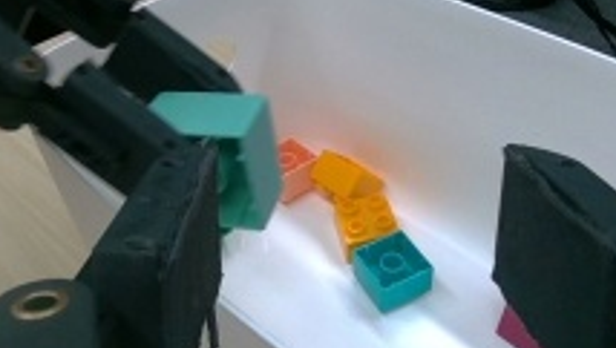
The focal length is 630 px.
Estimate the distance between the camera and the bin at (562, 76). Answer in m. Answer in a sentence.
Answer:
Relative to the camera, the bin at (562, 76) sits at a depth of 0.271 meters.
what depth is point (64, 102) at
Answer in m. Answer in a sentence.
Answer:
From the viewpoint of this photo, point (64, 102) is 0.148 meters away.
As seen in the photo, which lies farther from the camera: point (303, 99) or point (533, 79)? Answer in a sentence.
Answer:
In terms of distance to the camera, between point (303, 99) and point (533, 79) the larger belongs to point (303, 99).
